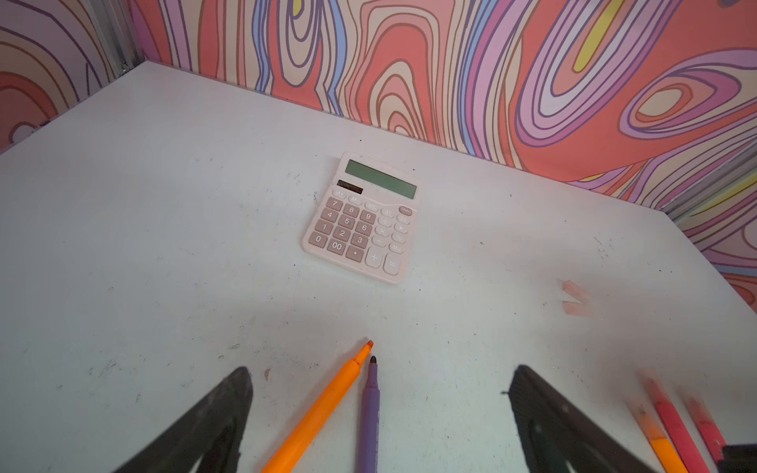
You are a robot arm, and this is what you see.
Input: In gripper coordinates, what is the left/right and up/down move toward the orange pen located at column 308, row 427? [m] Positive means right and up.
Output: -0.052, -0.119
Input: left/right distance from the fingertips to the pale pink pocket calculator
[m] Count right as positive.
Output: -0.020
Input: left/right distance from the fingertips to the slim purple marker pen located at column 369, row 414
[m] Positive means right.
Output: -0.008
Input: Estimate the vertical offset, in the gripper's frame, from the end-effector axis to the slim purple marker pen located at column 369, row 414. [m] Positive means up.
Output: -0.128
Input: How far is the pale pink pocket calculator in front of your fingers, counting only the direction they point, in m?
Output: 0.219
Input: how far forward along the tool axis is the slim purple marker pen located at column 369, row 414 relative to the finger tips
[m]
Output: 0.066
